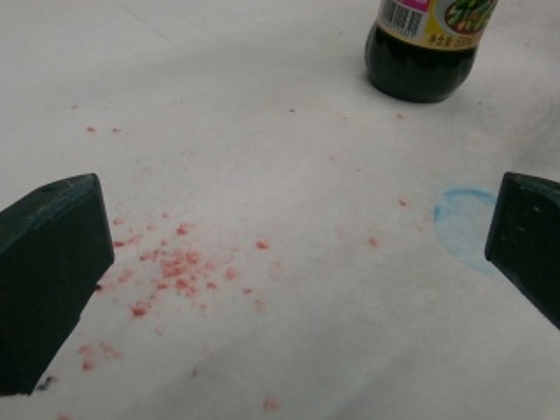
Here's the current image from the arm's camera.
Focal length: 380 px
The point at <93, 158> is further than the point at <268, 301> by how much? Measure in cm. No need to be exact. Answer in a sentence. It's 4 cm farther away.
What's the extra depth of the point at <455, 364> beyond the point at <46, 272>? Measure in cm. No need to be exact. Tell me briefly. by 9 cm
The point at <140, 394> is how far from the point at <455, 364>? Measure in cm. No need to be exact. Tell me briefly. Around 13 cm, point to point.
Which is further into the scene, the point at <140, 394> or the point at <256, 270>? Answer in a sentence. It would be the point at <256, 270>.
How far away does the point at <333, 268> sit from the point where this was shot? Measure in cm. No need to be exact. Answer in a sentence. It's 18 cm away.
